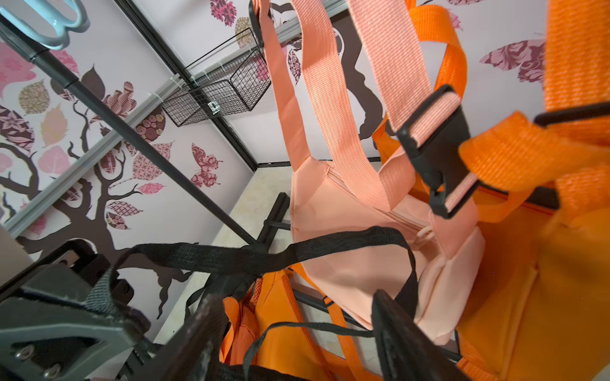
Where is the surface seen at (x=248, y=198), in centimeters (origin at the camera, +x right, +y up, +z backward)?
(-20.1, -5.9, -88.1)

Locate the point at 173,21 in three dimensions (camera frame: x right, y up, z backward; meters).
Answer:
(-0.368, 0.450, -0.636)

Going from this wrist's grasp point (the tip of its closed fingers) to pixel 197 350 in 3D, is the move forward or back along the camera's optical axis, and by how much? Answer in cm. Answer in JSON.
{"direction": "back", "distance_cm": 2.0}

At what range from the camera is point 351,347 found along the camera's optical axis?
0.393m

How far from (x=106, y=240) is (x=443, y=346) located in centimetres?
84.1

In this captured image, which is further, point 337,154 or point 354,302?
point 354,302

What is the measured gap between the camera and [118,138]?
608 millimetres

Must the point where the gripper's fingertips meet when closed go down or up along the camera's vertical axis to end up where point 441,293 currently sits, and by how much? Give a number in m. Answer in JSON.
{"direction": "down", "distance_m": 0.042}

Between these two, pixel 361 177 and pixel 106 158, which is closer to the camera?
pixel 361 177

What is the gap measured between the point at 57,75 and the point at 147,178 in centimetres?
42.1

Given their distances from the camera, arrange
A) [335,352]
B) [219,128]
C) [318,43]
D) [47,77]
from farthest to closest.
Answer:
[219,128], [47,77], [335,352], [318,43]

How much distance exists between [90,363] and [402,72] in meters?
0.244

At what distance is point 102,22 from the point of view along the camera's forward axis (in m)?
0.599

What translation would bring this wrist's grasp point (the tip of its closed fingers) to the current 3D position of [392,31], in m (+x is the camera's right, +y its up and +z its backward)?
(0.044, 0.117, -0.005)

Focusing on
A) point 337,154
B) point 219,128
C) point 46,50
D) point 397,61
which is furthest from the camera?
point 219,128

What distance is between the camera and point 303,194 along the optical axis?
34.5 centimetres

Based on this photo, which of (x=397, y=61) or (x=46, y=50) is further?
(x=46, y=50)

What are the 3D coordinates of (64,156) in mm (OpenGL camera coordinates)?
(-595, 63, -544)

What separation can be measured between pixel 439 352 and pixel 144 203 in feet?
2.701

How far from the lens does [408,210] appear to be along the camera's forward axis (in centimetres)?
26.2

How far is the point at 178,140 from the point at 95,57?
28.5cm

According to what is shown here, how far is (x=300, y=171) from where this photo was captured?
0.325m

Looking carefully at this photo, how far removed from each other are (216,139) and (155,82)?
0.865ft

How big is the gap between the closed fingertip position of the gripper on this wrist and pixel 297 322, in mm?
415

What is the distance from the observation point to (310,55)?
167mm

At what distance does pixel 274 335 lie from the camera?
465 millimetres

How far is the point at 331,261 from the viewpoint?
0.930 feet
